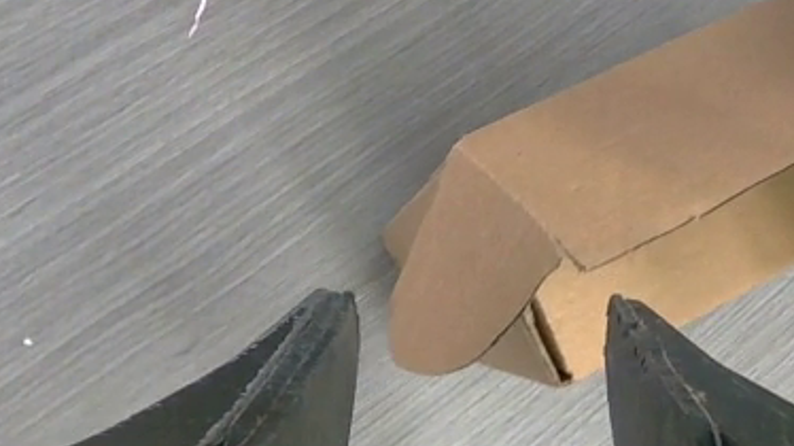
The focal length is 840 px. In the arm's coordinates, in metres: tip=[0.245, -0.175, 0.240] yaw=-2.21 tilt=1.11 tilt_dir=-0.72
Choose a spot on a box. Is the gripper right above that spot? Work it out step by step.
Box: pixel (697, 168)
Spot straight below the gripper: (397, 368)
Offset right in the picture ≈ 0.050 m
Offset up in the picture ≈ 0.033 m
Picture right, in the arm's axes = (cos(yaw), sin(yaw)) = (cos(-2.21), sin(-2.21)) = (-0.597, -0.803)
Picture up, in the arm's axes = (-sin(yaw), cos(yaw)) = (0.803, -0.597)
Move = offset right × picture right + offset up × picture up = 0.050 × (-0.597, -0.803) + 0.033 × (0.803, -0.597) = (-0.003, -0.060) m
Target = tip + move = (0.245, -0.175) + (-0.003, -0.060) = (0.242, -0.235) m
Distance to move = √((-0.003)² + (-0.060)²) = 0.060 m
Lined up (within 0.02 m)? 0.060 ≥ 0.02, so no
